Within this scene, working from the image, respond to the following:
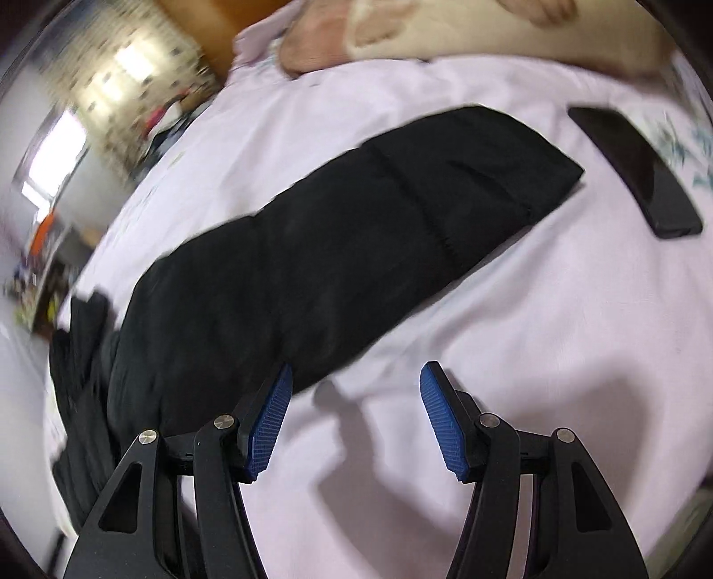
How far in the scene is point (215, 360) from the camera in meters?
0.135

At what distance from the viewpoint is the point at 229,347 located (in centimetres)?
13.7

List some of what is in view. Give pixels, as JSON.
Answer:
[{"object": "black phone", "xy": [637, 172]}]

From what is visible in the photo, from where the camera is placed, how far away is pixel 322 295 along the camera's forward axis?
0.440 feet

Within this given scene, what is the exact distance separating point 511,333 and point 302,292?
10.1 cm

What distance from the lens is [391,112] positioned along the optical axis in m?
0.199

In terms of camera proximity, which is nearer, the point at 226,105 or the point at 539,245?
the point at 539,245

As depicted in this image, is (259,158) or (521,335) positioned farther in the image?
(259,158)

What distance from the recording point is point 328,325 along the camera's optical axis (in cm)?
13.1

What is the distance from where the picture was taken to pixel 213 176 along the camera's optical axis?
12.81 inches

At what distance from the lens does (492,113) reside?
153 mm

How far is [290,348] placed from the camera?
132 mm

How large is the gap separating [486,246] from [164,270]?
21.1cm

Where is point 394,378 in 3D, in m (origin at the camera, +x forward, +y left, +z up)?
(0.118, -0.018, -0.036)

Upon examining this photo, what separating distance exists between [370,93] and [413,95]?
0.054 meters

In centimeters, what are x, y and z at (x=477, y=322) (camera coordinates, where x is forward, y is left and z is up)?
(11.2, -5.4, -1.1)

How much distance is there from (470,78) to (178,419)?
1.185 ft

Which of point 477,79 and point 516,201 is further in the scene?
point 477,79
